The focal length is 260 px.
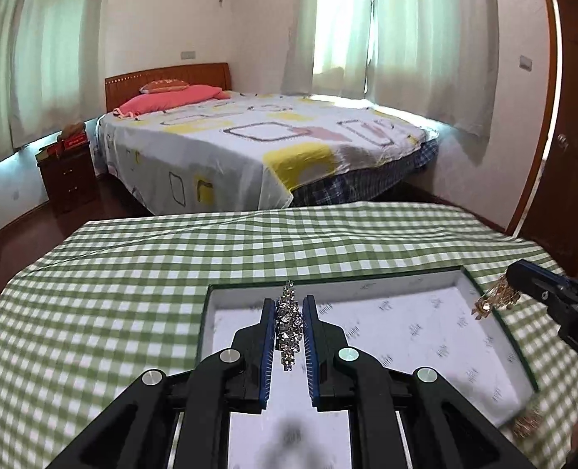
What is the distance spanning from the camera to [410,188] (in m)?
1.680

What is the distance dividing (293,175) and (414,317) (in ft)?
1.279

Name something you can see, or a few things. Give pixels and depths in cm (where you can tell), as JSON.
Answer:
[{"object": "bed", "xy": [270, 147], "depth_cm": 56.8}, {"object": "green checked cloth", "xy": [119, 280], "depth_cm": 29.5}, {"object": "shallow open box", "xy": [495, 330], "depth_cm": 21.9}, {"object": "gold chain", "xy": [495, 297]}, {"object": "silver sparkly chain", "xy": [289, 322]}]

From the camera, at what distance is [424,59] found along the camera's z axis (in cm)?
114.3

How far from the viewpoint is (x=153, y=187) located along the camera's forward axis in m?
0.932

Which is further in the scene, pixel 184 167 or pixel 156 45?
pixel 156 45

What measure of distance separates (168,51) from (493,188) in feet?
9.709

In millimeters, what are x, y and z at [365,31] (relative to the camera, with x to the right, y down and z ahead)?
(530, -1424, 1302)

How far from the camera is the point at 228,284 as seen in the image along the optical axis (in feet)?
0.859

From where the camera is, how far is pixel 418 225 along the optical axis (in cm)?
47.6

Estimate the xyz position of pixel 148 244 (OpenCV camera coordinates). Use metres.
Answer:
(-0.223, 0.014, 0.362)

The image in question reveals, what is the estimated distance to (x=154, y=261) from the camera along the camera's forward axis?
33.2 centimetres

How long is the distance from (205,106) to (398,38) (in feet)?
4.497

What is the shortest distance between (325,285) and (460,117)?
5.198 feet

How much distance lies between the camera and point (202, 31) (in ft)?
6.344

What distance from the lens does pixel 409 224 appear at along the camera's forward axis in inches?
18.68

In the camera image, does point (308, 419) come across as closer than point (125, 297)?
Yes

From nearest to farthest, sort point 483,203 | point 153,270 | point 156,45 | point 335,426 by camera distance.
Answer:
1. point 335,426
2. point 153,270
3. point 483,203
4. point 156,45
